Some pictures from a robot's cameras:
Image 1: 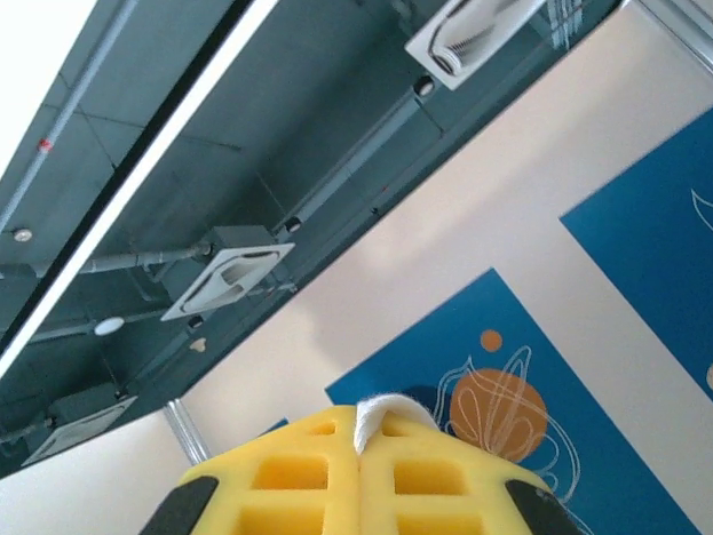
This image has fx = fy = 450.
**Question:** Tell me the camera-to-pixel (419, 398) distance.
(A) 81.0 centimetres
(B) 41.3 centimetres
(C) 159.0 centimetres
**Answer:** A

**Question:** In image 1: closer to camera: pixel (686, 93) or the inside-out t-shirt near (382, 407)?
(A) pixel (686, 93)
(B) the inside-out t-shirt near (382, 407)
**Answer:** B

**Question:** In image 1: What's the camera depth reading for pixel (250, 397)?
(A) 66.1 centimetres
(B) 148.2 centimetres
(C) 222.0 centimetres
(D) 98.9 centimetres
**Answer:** D

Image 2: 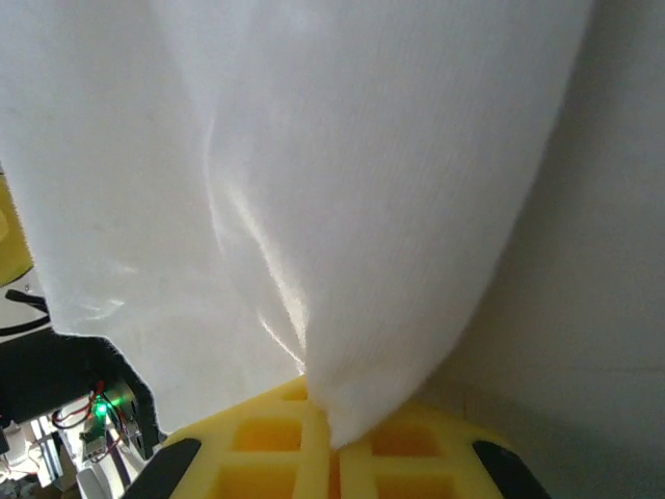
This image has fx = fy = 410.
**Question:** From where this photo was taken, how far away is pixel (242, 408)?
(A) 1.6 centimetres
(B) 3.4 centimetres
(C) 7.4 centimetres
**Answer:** C

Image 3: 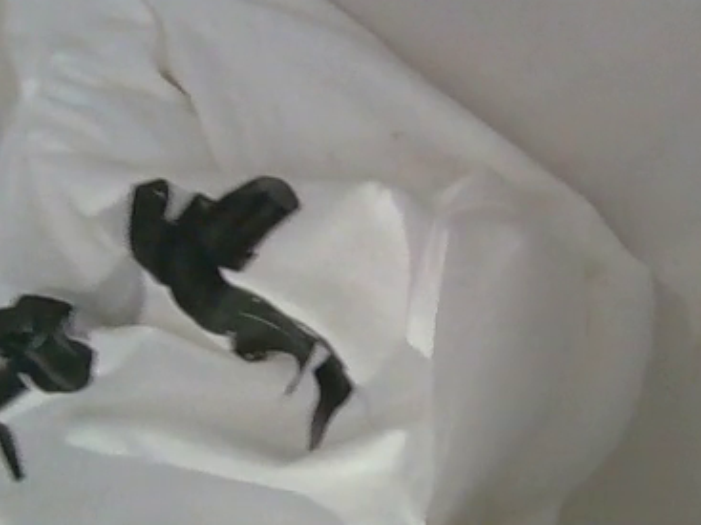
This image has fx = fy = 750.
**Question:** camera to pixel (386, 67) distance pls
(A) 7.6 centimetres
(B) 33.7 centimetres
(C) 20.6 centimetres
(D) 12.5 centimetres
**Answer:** B

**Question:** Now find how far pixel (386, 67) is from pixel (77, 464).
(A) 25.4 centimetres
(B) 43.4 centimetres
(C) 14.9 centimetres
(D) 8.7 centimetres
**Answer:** A

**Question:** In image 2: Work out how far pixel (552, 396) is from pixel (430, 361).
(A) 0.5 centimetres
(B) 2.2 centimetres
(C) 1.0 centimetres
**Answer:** B

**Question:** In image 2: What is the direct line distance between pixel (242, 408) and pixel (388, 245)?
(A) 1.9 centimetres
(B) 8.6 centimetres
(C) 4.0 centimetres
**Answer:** C

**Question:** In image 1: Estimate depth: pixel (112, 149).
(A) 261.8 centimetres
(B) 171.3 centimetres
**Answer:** A

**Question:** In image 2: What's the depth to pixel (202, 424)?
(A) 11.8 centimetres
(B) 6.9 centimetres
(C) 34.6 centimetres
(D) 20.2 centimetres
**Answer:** B

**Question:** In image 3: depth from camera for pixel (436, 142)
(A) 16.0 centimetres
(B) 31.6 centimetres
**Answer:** B

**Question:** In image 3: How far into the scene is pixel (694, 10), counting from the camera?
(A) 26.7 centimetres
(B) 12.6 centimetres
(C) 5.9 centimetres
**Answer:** A

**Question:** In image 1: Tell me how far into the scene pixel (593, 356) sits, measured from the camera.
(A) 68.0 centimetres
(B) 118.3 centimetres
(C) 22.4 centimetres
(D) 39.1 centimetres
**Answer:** A

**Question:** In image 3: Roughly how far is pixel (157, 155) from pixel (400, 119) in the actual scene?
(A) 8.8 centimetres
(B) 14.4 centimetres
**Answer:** B

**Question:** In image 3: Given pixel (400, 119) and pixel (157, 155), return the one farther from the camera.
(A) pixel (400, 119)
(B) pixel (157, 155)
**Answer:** B

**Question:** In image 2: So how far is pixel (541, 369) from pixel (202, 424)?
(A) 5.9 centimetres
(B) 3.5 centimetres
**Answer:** A

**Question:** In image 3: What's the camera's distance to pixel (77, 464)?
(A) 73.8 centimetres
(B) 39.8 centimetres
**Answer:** B

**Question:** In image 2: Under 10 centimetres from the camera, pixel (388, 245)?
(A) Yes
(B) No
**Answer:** A

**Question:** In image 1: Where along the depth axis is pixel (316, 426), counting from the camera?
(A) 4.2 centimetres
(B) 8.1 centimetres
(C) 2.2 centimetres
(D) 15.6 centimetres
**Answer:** B

